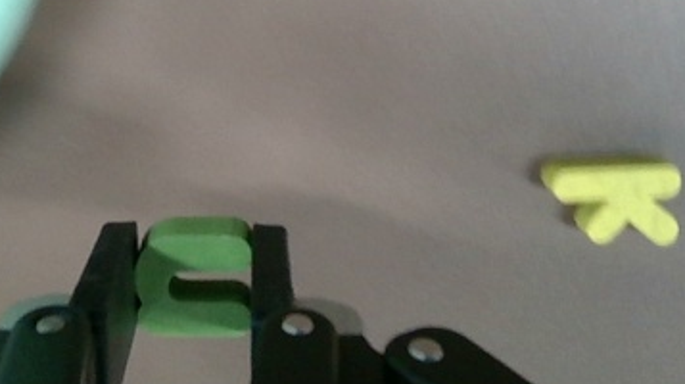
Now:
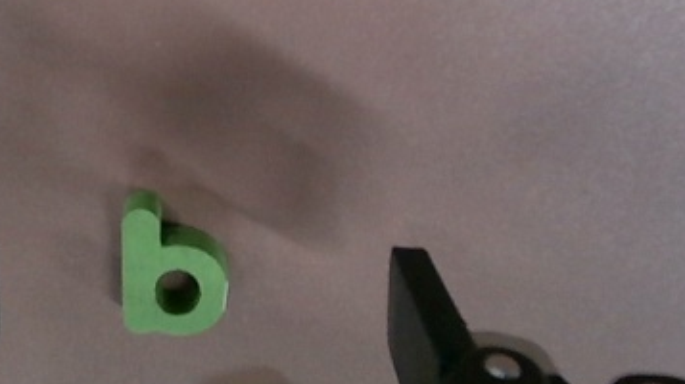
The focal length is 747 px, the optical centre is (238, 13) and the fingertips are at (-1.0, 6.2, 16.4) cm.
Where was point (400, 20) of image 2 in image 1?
[659, 299]
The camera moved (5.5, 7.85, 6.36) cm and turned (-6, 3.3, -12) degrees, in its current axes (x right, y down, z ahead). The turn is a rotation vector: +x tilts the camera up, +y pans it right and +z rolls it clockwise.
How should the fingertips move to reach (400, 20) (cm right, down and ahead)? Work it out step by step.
Same point in image 1: (659, 299)
Lens distortion: small
Without the rotation = (659, 299) rotated by (6, -3.3, 12) degrees = (534, 277)
Shift in y = 277 - 20 = 257 px
Pixels from centre = 277 - 13 = 264 px
Depth = (focal length * move down - pixels from centre * move ahead) / shift = (747 * 7.85 - 264 * 6.36) / 257 = (5863.95 - 1679.04) / 257 = 4184.91 / 257 = 16.3 cm
Right of the camera = (x - centre x) * depth / focal length = (400 - 238) * 16.3 / 747 = 3.5 cm
Down from the camera = (y - centre y) * depth / focal length = (20 - 13) * 16.3 / 747 = 0.2 cm
From the fingertips = (right, down, depth) - fingertips = (3.5, 0.2, 16.3) - (-1.0, 6.2, 16.4) = (4.5, -6.0, -0.1) cm
Between the fingers? no
